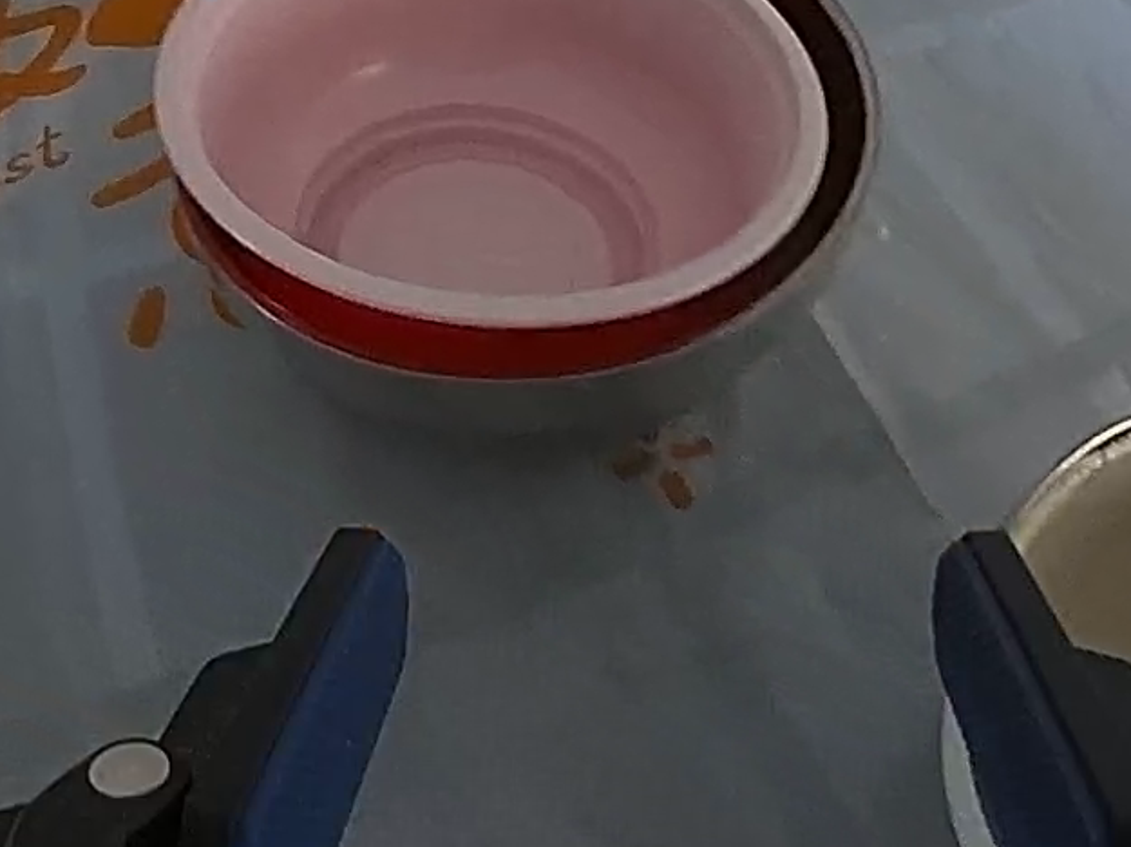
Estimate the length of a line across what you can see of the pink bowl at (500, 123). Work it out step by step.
True size ≈ 11.4 cm
Edges: (156, 91), (823, 123)
Size in the image = √((823 - 156)² + (123 - 91)²) = 668 px
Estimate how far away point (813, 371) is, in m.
0.232
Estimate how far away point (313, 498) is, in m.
0.205
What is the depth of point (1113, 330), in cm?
24.5
